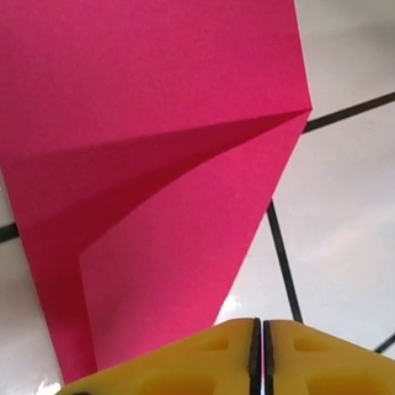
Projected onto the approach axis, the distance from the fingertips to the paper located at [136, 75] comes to 3 inches.
